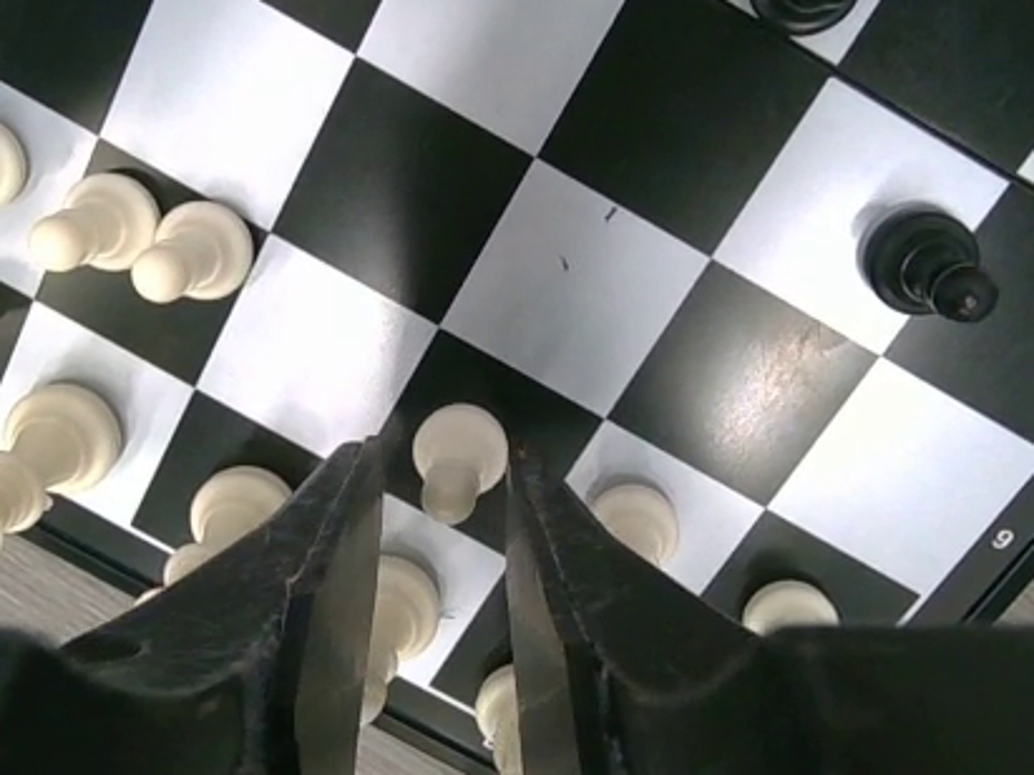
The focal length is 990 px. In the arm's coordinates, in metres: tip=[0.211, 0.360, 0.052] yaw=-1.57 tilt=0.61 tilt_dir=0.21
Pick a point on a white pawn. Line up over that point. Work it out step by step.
White pawn: pixel (459, 439)
Going straight down, the gripper lands at: (442, 467)
Error right in the image ≈ 0.002 m
Error up in the image ≈ 0.002 m
Image right, in the arm's axes = (cos(yaw), sin(yaw)) = (cos(-1.57), sin(-1.57)) = (0.001, -1.000)
Image up, in the arm's axes = (-sin(yaw), cos(yaw)) = (1.000, 0.001)
Move = error right × image right + error up × image up = 0.002 × (0.001, -1.000) + 0.002 × (1.000, 0.001) = (0.002, -0.002) m
Goal = tip + move = (0.211, 0.360) + (0.002, -0.002) = (0.213, 0.358) m
Distance to move = √(0.002² + (-0.002)²) = 0.003 m
Lined up before moving (within 0.02 m)? 0.003 < 0.02, so yes
